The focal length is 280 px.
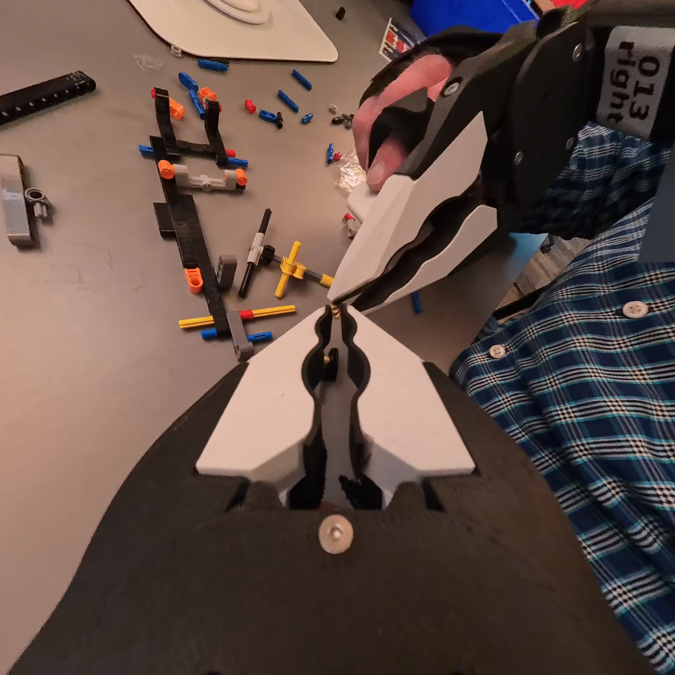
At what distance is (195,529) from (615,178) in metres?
0.41

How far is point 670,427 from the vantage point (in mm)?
138

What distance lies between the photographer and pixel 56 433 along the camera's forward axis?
126 millimetres

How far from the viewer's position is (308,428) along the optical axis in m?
0.07

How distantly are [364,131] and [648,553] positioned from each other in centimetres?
26.3

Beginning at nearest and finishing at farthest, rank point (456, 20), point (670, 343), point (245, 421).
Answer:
point (245, 421)
point (670, 343)
point (456, 20)

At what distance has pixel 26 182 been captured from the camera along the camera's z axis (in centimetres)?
15.6

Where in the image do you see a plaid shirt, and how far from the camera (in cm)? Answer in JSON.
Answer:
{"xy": [565, 402], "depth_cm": 15.9}

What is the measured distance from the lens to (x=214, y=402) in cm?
8.0

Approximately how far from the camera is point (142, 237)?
0.568 feet

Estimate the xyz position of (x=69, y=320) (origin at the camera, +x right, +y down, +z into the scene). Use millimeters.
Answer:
(-135, -9, 143)

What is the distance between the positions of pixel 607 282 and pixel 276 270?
0.734 feet

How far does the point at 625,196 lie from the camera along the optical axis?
0.913 feet

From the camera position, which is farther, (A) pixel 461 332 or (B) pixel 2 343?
(A) pixel 461 332

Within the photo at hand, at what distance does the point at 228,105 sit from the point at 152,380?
0.24 meters

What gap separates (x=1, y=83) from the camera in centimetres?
16.8

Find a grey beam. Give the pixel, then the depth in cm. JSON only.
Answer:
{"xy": [14, 200], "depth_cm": 14.4}

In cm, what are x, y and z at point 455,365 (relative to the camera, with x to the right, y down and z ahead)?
(9.8, 2.4, 23.7)

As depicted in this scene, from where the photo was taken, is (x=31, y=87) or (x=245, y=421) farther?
(x=31, y=87)
